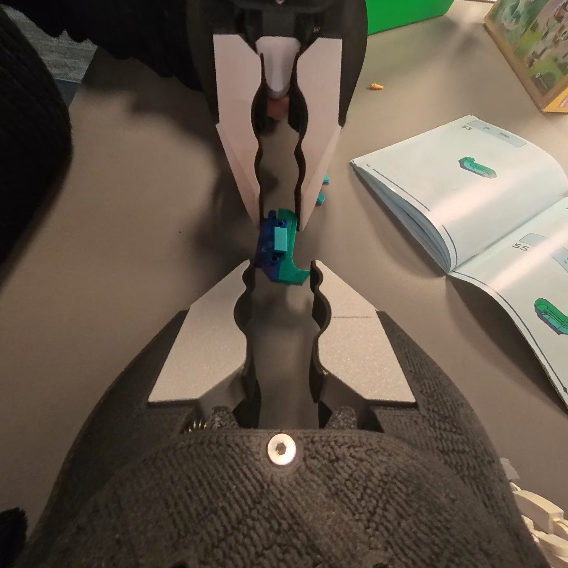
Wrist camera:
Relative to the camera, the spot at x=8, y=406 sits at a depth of 0.123 metres.
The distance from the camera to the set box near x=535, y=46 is 0.284 metres.
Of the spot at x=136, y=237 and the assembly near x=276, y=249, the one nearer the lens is the assembly near x=276, y=249.
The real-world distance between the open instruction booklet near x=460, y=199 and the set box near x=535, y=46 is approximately 0.284 metres.
